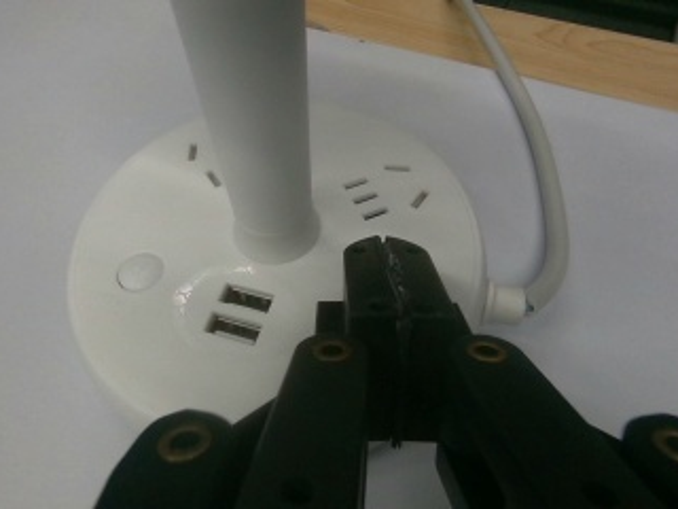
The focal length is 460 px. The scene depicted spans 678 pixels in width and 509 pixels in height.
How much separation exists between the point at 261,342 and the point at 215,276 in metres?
0.02

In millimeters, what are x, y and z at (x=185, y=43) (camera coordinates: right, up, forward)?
(-27, 37, 80)

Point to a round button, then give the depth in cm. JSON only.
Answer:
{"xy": [140, 272], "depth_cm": 12.2}

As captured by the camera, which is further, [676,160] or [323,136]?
[676,160]

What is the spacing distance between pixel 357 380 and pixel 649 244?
0.15m

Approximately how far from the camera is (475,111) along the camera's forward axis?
20.4 cm

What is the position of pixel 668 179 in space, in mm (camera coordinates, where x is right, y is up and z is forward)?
(132, 30, 184)

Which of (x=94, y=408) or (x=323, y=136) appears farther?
(x=323, y=136)

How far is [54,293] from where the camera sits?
0.502 feet

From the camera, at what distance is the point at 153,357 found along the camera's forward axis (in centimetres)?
10.9

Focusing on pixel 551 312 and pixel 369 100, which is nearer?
pixel 551 312

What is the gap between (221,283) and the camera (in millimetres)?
121

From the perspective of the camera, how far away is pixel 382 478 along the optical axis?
11.4 centimetres

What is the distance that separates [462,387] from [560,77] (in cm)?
24.0

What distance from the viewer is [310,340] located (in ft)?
0.25

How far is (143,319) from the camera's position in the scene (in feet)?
0.38

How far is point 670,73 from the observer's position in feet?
0.83

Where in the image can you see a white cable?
[547, 181]

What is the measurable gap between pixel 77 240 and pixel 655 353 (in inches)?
6.96
